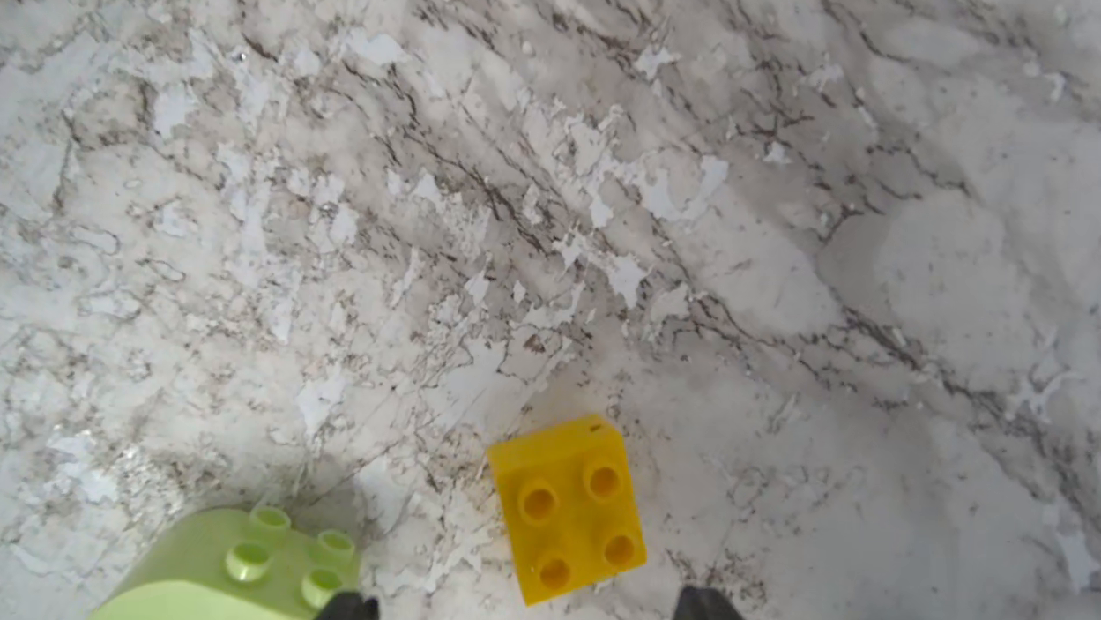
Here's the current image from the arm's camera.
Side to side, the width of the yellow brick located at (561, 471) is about 0.031 m.
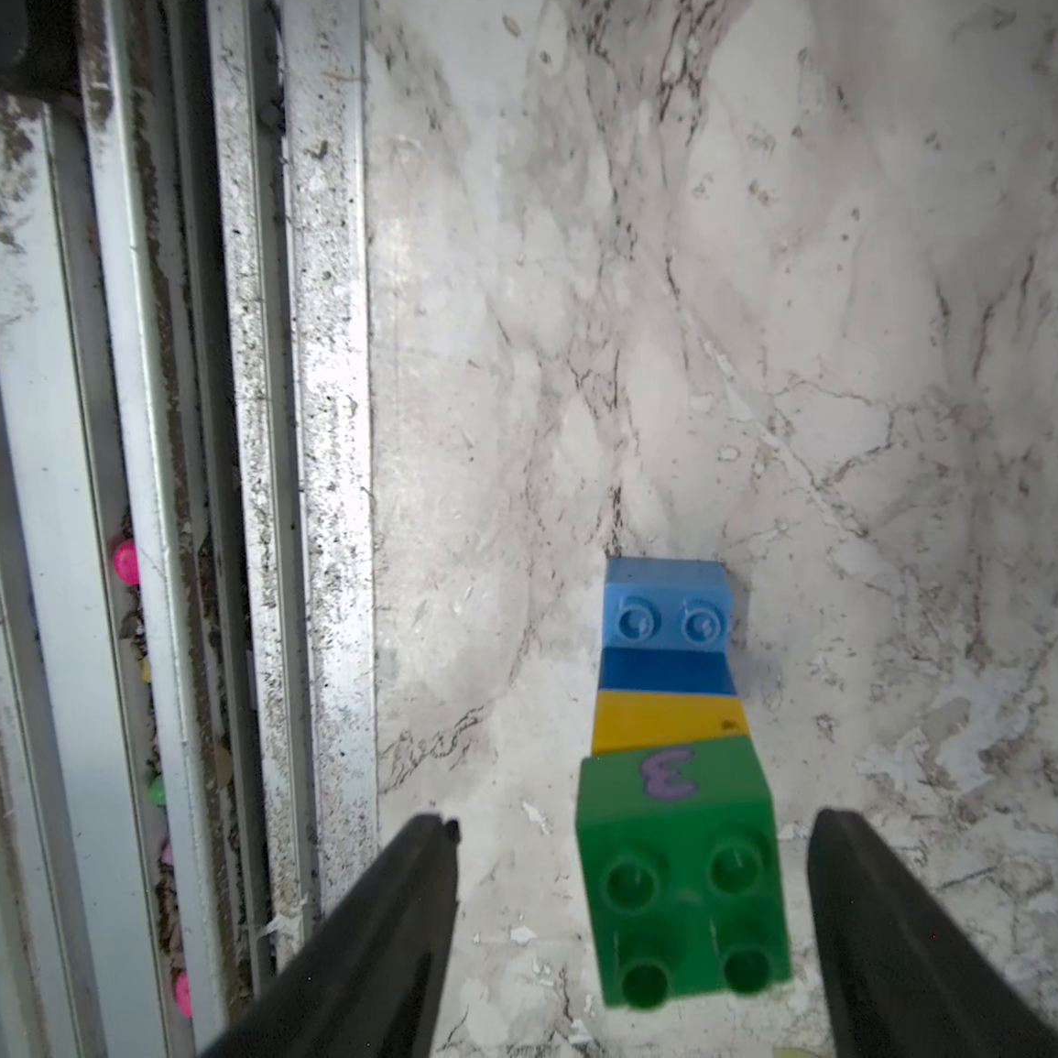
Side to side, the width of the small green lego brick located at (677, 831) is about 0.030 m.
